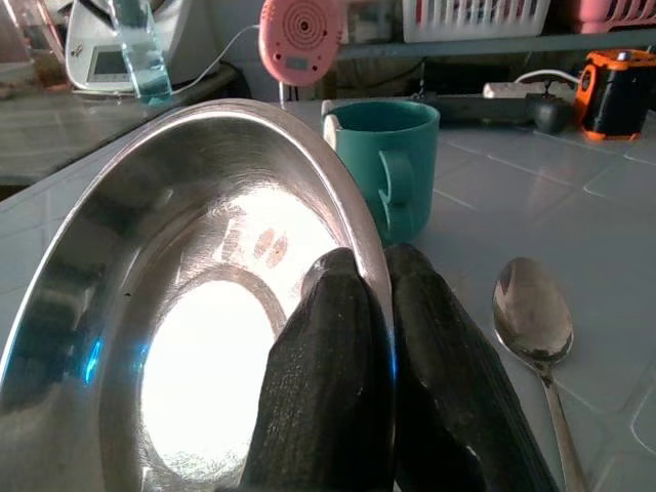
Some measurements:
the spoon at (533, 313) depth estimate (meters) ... 0.22
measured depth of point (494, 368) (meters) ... 0.06
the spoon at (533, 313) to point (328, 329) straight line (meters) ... 0.20
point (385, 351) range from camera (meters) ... 0.07
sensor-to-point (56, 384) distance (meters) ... 0.16
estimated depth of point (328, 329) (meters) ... 0.07
